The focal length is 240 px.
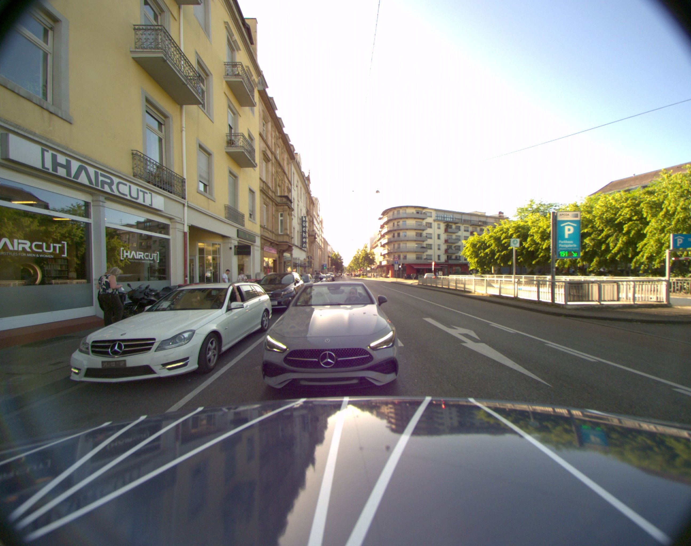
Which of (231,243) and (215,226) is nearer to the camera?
(215,226)

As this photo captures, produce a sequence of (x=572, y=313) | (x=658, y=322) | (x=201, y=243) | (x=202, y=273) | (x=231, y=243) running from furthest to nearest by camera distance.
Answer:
(x=202, y=273) > (x=231, y=243) > (x=201, y=243) > (x=572, y=313) > (x=658, y=322)

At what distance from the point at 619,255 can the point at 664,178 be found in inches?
205

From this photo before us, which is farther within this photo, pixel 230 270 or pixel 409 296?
pixel 409 296

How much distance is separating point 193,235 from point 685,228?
2677 cm

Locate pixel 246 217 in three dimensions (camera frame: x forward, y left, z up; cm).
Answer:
(1657, 685, 394)

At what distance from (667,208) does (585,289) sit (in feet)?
36.2

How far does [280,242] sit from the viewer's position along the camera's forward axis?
23779 mm

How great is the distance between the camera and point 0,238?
8.38 metres

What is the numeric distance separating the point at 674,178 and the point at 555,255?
1311cm

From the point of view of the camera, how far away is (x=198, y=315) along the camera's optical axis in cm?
468

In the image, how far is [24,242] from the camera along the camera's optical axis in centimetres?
897

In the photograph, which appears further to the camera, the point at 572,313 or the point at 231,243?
the point at 231,243

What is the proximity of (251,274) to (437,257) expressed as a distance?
185 ft

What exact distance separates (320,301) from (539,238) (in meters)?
27.9

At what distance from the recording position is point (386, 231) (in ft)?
214

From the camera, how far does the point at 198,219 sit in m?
11.1

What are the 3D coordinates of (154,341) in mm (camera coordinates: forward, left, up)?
(3485, 2760, -947)

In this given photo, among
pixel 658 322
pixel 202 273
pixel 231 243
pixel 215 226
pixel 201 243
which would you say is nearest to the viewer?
pixel 658 322

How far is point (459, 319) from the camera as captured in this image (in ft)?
28.1

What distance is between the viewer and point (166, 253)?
956cm

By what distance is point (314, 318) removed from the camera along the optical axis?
12.8ft

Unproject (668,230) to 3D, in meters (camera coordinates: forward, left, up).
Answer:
(13.57, -17.99, 2.52)
